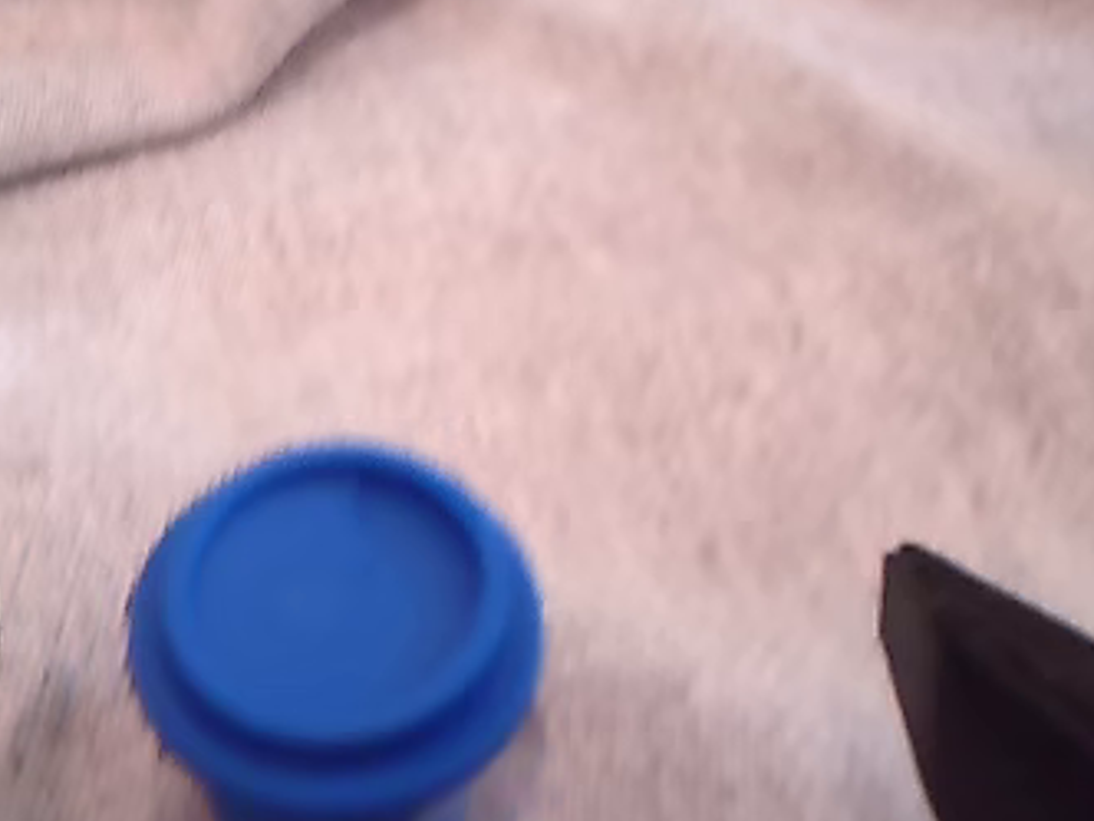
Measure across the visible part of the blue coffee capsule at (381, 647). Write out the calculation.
True size: about 3.4 cm
Endpoints: (188, 773), (525, 554)
Size in pixels = sqrt((525 - 188)^2 + (773 - 554)^2) = 402 px
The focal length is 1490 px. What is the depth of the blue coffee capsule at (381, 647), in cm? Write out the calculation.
Depth = focal length * true size / size in pixels = 1490 * 3.4 / 402 = 12.6 cm
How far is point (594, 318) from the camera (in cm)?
21.9
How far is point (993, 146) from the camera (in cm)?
24.8
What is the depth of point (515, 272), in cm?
22.8
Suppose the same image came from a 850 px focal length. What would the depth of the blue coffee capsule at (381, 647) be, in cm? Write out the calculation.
Depth = focal length * true size / size in pixels = 850 * 3.4 / 402 = 7.2 cm
